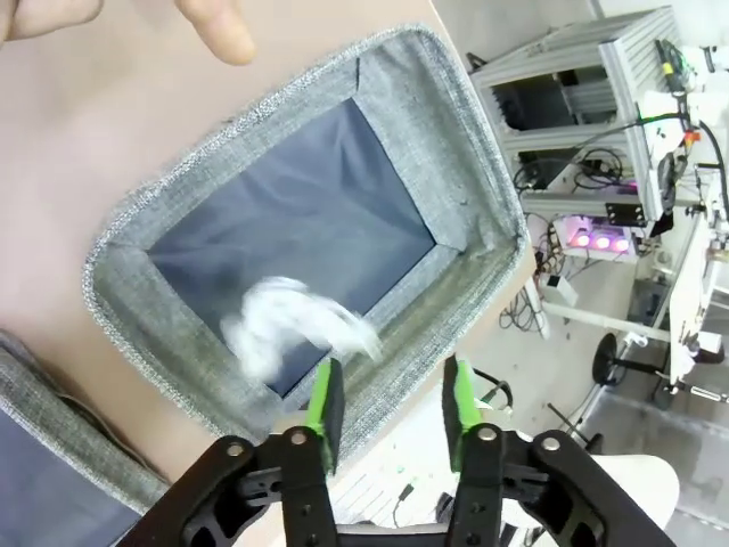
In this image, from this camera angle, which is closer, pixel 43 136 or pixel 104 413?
pixel 43 136

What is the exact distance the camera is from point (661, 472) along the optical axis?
361mm

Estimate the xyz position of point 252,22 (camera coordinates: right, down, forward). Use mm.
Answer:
(-90, -198, 267)

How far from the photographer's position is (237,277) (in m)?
0.290

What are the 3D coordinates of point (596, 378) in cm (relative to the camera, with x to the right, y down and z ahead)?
(162.6, 71.0, 260.6)

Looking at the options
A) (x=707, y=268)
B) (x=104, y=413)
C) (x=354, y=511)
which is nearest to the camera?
(x=104, y=413)

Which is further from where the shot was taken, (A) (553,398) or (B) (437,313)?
(A) (553,398)

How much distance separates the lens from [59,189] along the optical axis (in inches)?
8.55

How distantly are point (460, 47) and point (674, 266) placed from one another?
8.424ft

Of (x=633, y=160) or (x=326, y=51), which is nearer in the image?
(x=326, y=51)

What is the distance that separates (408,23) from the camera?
0.248 m

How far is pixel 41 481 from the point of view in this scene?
22.0 centimetres

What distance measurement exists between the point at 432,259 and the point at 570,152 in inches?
56.31

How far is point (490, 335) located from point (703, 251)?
1.087m

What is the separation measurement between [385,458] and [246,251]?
0.431 m

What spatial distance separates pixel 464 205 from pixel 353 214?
0.361 ft

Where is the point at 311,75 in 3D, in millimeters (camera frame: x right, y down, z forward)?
(-34, -119, 220)

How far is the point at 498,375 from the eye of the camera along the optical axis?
6.351 feet

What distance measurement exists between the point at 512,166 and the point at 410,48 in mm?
1411

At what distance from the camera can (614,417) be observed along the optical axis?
2.555 m

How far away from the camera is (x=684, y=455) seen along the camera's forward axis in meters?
2.041

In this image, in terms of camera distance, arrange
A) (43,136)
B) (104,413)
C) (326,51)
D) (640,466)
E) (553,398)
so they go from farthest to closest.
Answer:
(553,398)
(640,466)
(326,51)
(104,413)
(43,136)

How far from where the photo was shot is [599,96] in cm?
154.5
